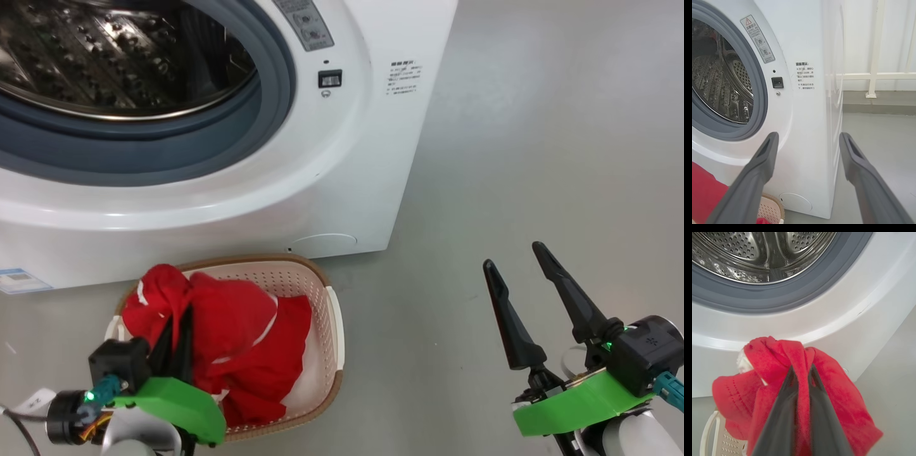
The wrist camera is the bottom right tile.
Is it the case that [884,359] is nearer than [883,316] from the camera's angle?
No

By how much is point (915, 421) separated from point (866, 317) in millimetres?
474

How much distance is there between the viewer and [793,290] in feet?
0.86

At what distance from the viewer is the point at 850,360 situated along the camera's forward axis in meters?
0.38

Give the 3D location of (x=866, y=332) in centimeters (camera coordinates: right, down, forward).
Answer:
(12.6, -2.3, 30.1)

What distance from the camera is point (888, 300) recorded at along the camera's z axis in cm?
25.3

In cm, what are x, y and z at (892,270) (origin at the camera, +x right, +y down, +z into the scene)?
(13.5, -11.2, 22.6)

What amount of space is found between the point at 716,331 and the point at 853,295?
263mm

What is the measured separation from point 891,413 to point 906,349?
38.3 cm

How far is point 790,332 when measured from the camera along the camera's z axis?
0.32 m

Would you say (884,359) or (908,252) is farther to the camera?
(884,359)

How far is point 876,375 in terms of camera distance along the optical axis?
0.59 metres

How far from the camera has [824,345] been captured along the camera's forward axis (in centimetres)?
32.5

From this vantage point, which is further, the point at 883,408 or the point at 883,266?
the point at 883,408

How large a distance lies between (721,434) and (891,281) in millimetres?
394

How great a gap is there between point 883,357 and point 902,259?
53.7cm

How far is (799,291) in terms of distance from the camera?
10.38 inches

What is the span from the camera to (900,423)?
1.570 feet

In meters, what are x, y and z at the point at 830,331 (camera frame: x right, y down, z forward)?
(0.054, -0.026, 0.308)

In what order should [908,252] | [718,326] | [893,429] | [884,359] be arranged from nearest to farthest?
[908,252]
[718,326]
[893,429]
[884,359]

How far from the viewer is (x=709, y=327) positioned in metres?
0.29

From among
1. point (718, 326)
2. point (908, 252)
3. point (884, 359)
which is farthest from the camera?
point (884, 359)

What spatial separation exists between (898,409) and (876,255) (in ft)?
1.73
